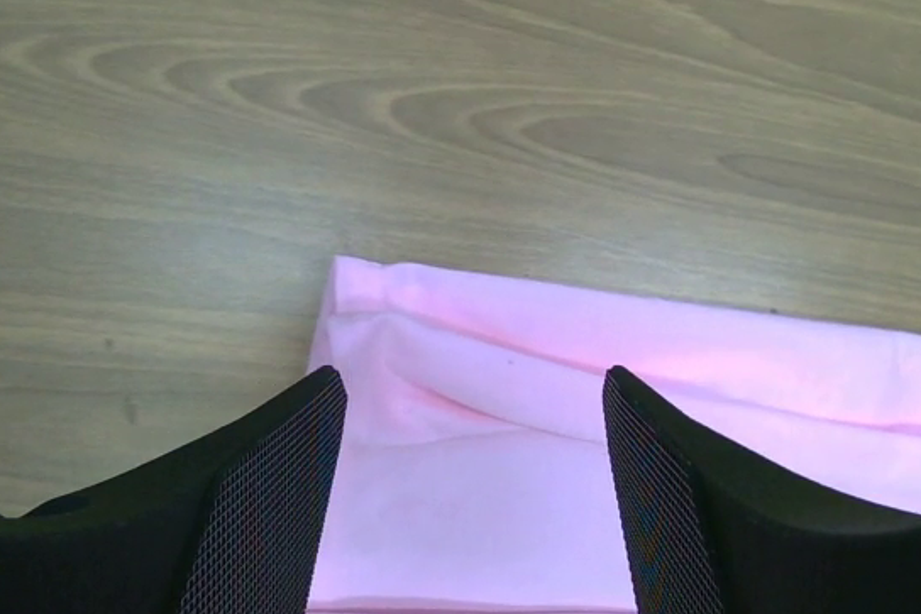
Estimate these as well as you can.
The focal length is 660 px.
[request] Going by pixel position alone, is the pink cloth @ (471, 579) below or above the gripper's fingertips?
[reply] Below.
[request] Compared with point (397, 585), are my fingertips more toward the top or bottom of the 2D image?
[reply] Top.
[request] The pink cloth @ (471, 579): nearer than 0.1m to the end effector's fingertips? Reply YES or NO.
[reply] NO.
